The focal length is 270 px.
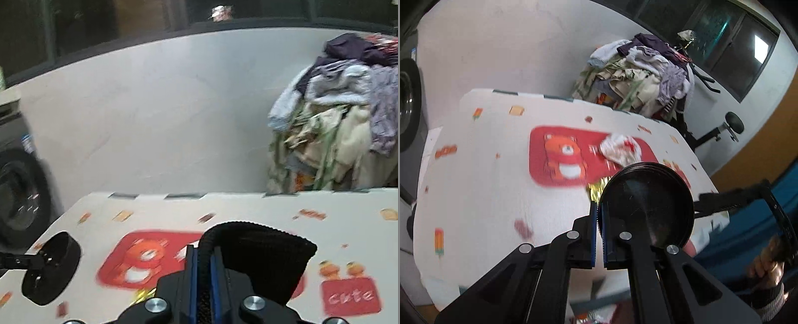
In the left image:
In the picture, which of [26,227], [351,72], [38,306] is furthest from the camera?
[26,227]

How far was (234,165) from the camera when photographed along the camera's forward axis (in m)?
1.36

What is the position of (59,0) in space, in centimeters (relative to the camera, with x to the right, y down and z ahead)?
(-81.2, -96.5, 119.0)

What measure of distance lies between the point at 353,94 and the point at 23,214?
5.062 ft

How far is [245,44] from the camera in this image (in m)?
1.17

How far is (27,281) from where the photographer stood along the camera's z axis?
252 millimetres

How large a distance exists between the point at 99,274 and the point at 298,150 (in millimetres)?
804

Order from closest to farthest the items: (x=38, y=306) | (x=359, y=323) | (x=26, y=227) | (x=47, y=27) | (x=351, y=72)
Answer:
(x=359, y=323) → (x=38, y=306) → (x=351, y=72) → (x=26, y=227) → (x=47, y=27)

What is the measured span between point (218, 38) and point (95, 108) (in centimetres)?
69.0

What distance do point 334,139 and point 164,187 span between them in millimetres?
897

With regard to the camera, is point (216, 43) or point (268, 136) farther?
point (268, 136)

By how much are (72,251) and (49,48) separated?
4.635ft

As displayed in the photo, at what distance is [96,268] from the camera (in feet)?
1.55

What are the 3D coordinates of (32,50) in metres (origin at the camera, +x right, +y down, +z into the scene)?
(-0.970, -0.680, 1.246)

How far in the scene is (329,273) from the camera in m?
0.37

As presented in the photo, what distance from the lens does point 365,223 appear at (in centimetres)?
46.4

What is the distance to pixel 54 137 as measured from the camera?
128.7cm

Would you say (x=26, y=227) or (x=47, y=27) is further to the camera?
(x=47, y=27)

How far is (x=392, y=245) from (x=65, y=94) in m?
1.43

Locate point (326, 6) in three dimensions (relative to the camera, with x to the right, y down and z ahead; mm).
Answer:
(751, -953, 1260)

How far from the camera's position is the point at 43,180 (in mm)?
1242

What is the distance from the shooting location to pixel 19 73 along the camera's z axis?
4.171 feet

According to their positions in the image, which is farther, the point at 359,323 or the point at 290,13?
the point at 290,13
